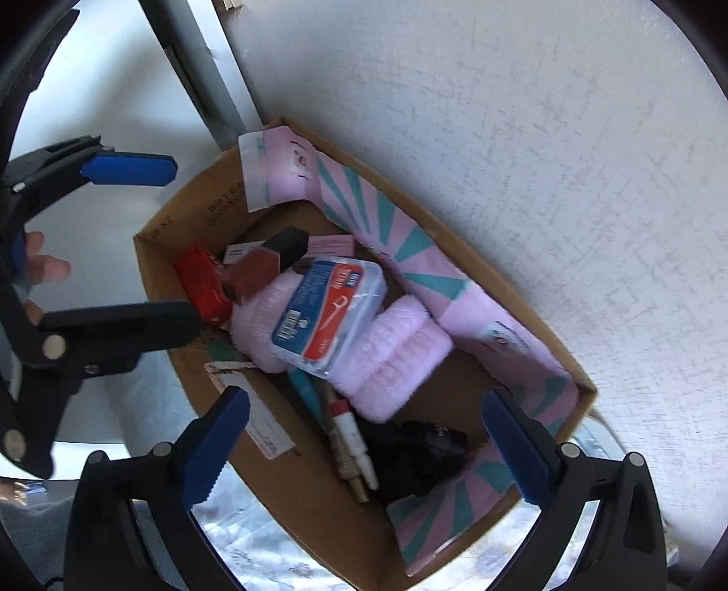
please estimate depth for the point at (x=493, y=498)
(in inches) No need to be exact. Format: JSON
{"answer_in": 4}
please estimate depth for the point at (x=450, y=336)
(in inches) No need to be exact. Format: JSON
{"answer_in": 7}
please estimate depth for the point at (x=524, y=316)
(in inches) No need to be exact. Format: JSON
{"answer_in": 5}
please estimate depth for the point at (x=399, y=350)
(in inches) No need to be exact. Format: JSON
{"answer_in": 6}
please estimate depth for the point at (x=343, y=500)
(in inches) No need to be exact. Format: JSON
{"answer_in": 6}
